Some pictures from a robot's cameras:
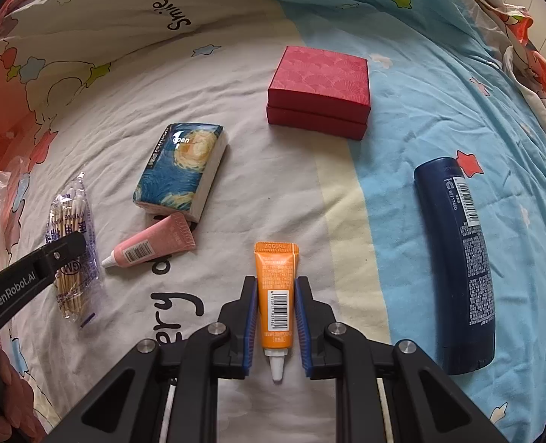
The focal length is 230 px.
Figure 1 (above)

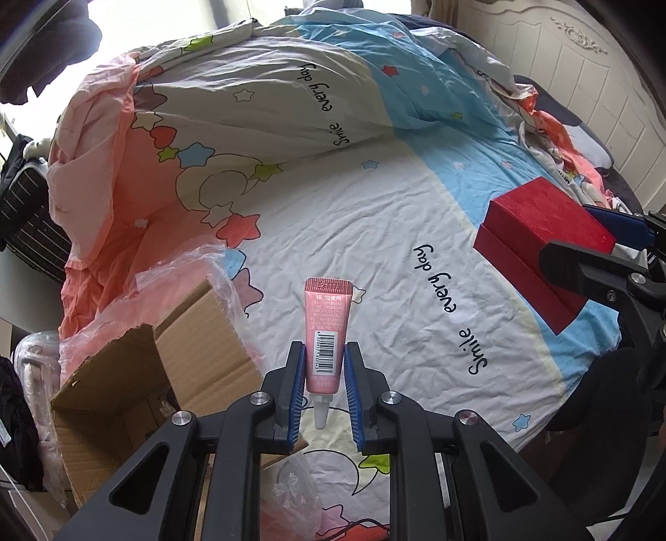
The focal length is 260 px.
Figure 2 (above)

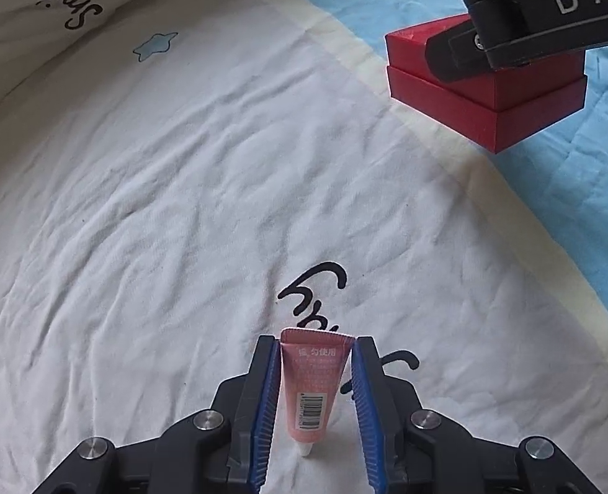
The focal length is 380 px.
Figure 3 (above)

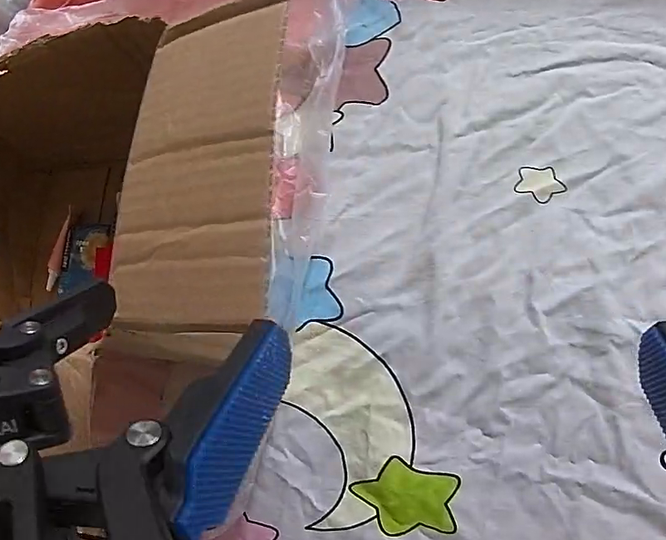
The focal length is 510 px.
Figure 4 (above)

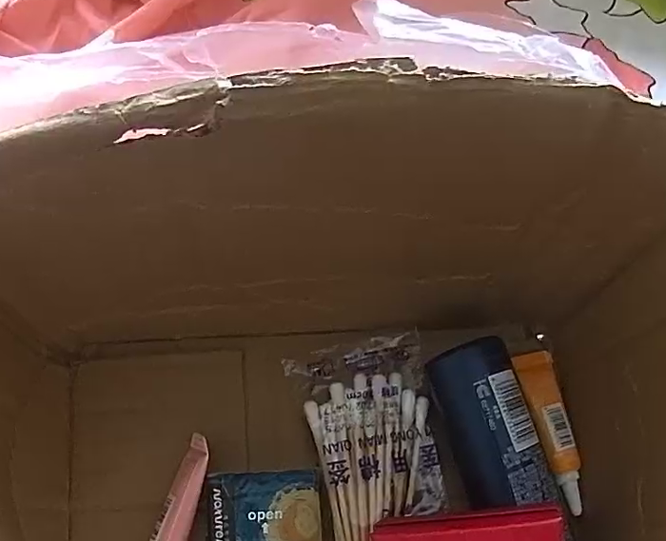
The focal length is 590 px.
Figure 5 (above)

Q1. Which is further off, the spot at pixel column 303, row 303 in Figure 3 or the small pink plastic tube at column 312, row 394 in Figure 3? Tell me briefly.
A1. The more distant is the spot at pixel column 303, row 303 in Figure 3.

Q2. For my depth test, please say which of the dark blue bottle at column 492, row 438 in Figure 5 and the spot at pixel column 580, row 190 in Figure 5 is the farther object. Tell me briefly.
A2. The dark blue bottle at column 492, row 438 in Figure 5, I'd say.

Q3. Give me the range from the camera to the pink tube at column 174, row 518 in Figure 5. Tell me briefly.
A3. Roughly 204 mm from the viewpoint.

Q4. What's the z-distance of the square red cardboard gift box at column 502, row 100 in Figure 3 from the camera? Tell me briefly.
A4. 115 mm or so.

